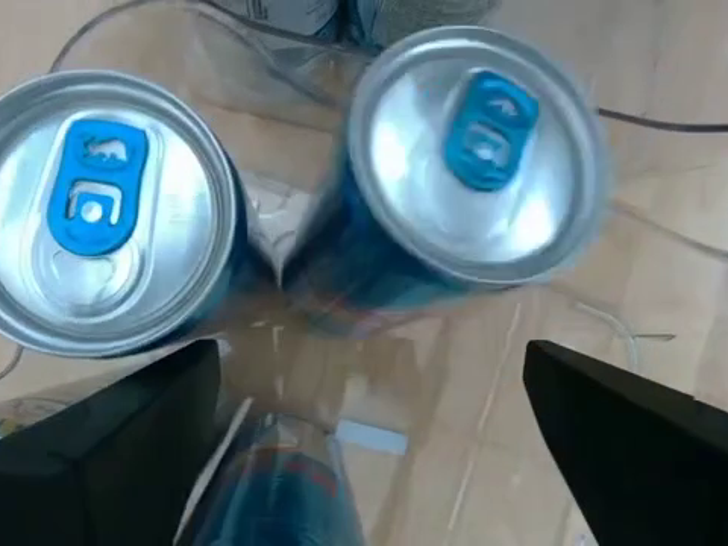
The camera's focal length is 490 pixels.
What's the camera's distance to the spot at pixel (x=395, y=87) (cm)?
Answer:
8.1
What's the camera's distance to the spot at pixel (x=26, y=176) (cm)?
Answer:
8.0
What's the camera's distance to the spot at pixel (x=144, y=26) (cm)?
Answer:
22.6
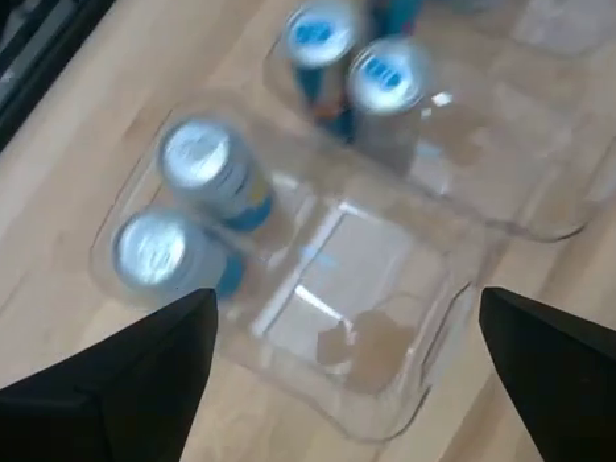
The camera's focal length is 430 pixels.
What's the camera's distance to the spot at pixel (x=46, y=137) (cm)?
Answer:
44.4
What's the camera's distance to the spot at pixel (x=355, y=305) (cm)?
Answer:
37.9
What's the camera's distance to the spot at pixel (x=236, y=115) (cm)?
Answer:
42.8
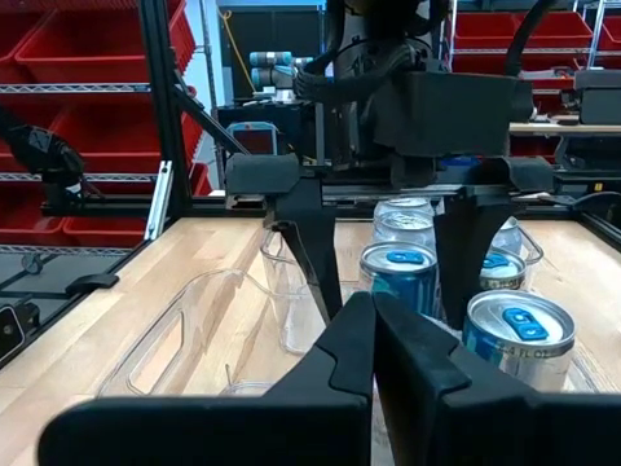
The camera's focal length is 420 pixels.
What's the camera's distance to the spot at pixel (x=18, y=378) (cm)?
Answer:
39.4
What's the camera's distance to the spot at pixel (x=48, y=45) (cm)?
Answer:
170.8
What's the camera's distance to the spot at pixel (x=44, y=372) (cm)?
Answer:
40.2
